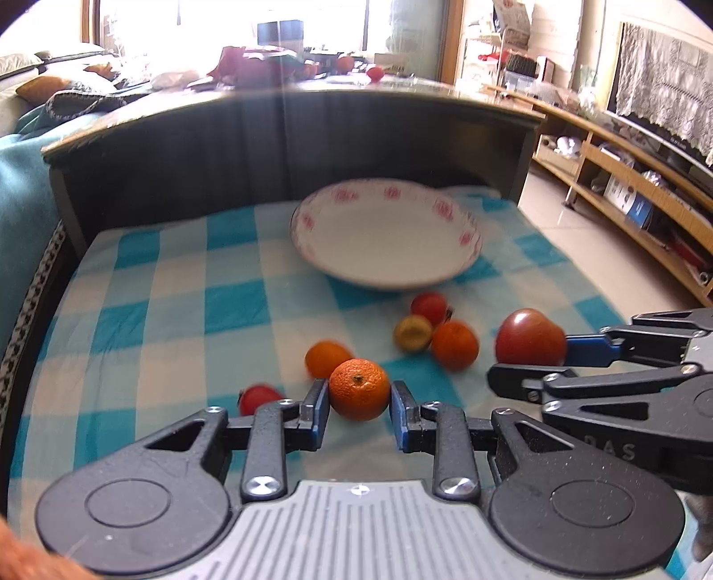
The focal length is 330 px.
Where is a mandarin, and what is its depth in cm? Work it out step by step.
Location: (359, 389)
Endpoints: (359, 358), (359, 421)
Size in pixels = 421 - 358 = 63 px
True size ≈ 2.7 cm
Depth = focal length · true size / size in pixels = 330 · 2.7 / 63 = 14.1 cm
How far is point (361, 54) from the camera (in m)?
0.744
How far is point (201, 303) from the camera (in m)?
0.256
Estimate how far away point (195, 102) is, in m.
0.244
